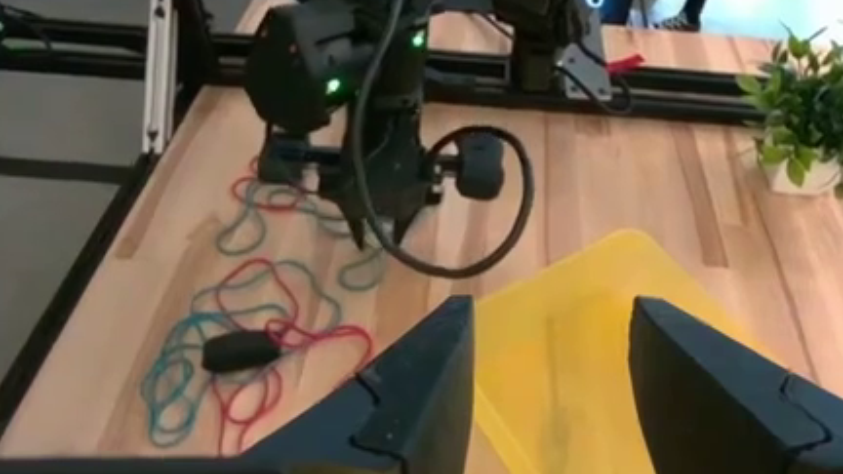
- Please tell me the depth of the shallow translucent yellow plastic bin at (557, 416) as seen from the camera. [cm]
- Roughly 46.2 centimetres.
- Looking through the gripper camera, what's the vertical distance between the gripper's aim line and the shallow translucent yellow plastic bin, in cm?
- Down 24.0 centimetres.
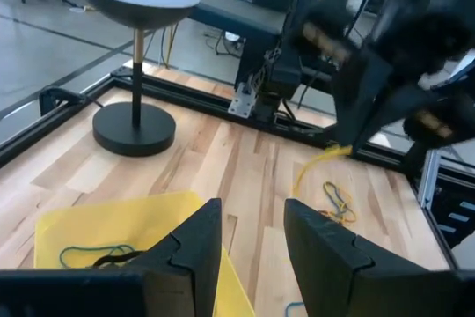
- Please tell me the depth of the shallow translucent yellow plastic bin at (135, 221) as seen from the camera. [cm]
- Roughly 37.4 centimetres.
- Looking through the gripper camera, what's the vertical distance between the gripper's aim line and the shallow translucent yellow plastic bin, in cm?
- Down 14.6 centimetres.
